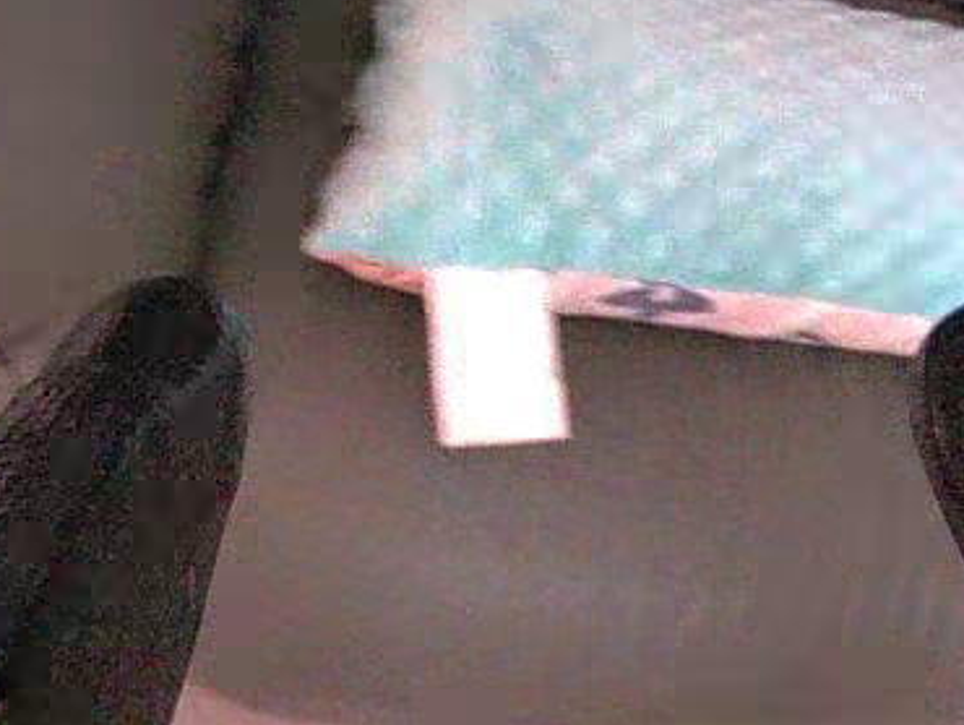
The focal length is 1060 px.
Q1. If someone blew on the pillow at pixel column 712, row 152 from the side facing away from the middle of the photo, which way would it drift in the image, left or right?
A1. Left.

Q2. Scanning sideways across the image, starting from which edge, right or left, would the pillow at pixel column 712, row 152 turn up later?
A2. Left.

